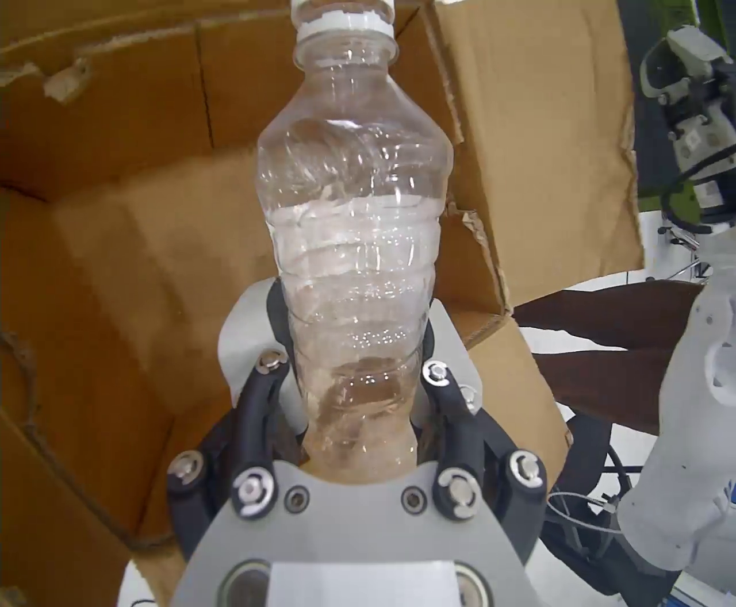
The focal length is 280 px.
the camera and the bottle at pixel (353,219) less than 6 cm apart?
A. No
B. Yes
A.
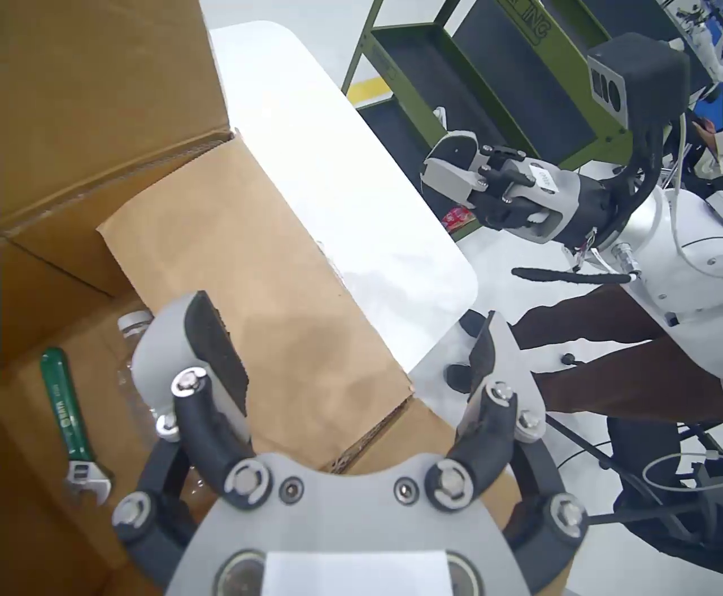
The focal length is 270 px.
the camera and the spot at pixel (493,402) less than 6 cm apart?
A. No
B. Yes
A.
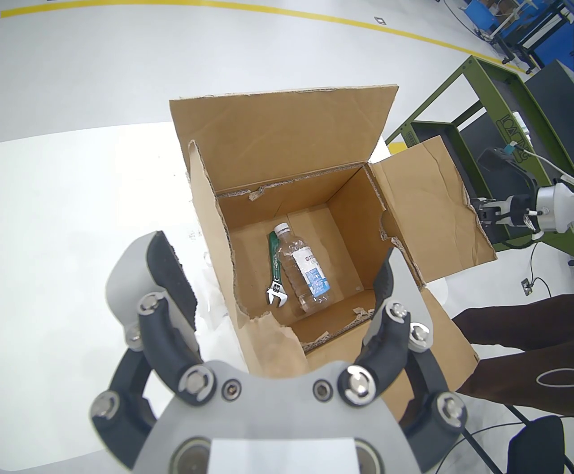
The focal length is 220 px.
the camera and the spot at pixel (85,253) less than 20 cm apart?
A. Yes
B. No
B.
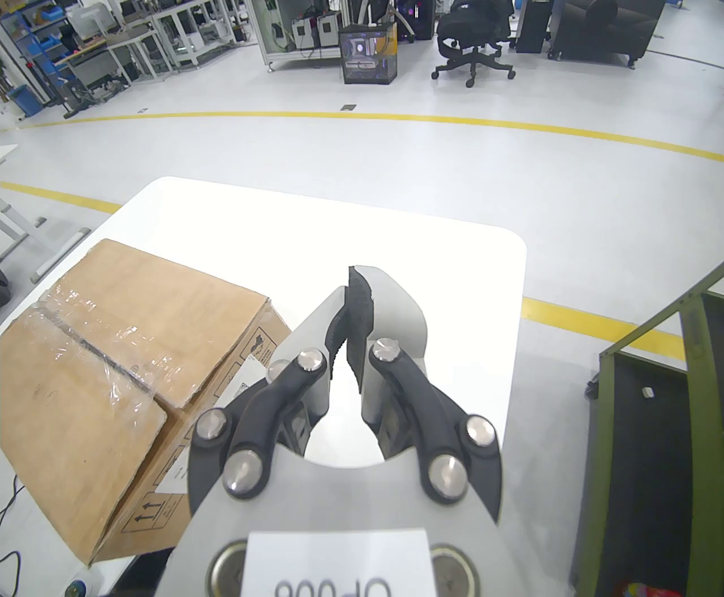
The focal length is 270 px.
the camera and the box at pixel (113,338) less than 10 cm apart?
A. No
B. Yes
A.
